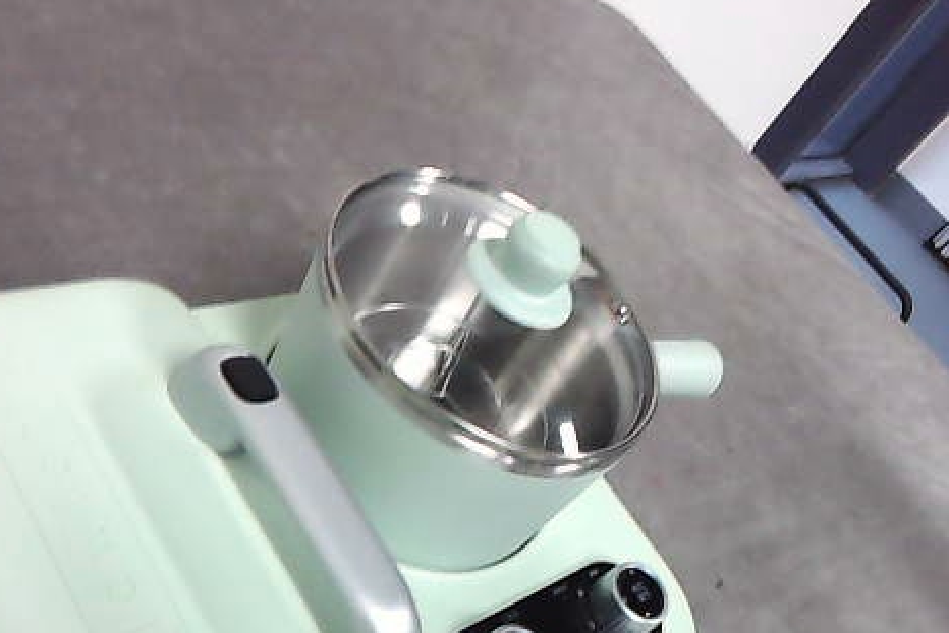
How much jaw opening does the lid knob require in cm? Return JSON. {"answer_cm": 4.2}
